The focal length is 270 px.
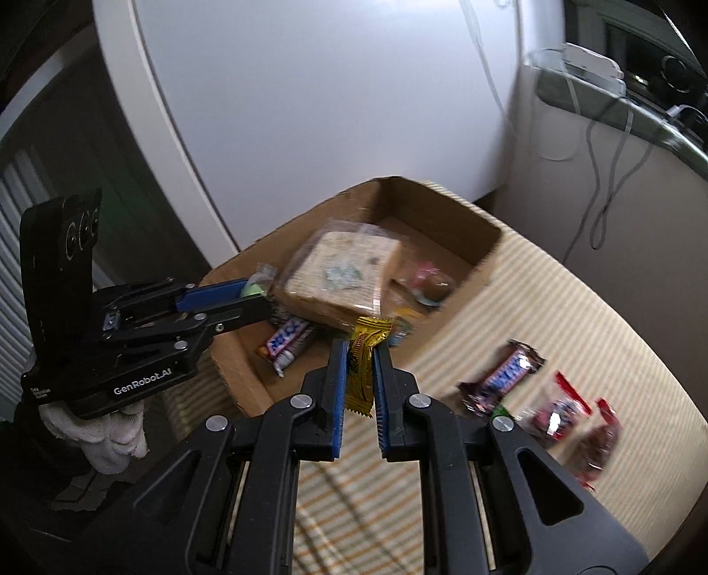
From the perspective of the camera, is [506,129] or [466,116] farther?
[506,129]

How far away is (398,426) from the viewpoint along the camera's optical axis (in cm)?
7.1

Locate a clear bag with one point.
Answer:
(345, 274)

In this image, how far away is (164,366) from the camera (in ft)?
0.321

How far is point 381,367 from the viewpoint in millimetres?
97

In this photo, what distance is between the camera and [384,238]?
0.848 feet

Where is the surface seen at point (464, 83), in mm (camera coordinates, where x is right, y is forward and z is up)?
(185, 347, 331)

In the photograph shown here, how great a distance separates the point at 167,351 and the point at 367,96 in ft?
1.129

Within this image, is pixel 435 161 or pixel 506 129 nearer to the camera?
pixel 435 161

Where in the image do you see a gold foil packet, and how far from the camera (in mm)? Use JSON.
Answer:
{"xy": [364, 358], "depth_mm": 112}

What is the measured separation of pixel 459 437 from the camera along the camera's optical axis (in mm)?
61

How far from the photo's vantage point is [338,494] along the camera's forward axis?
15.5 cm

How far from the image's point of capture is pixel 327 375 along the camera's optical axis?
9.2 centimetres

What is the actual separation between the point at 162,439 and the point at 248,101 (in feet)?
1.161

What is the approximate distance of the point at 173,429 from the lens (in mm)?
191

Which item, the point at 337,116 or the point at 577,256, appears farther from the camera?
the point at 577,256

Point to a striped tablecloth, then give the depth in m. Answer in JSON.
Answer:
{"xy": [531, 301], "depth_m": 0.235}

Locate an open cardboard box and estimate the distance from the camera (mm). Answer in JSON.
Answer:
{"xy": [442, 194], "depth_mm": 267}

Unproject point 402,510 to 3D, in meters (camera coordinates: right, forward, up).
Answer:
(0.034, 0.140, -0.165)

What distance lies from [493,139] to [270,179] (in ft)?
1.525

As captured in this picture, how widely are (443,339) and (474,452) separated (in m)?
0.175
